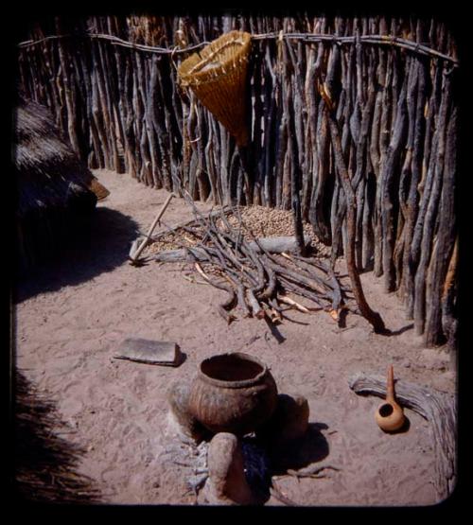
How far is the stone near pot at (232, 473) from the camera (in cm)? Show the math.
Opposite edges: (218, 433), (237, 505)
Physical span ≈ 40.1 cm
Span in the image = √((237 − 218)² + (505 − 433)²) = 74 px
Focal length ≈ 570 px
Depth = focal length × physical span / span in the image = 570 × 40.1 / 74 = 308.9 cm
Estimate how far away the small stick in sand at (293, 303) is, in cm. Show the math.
Opposite edges: (278, 295), (308, 313)
Physical span ≈ 31.8 cm
Span in the image = √((308 − 278)² + (313 − 295)²) = 35 px
Depth = focal length × physical span / span in the image = 570 × 31.8 / 35 = 517.9 cm
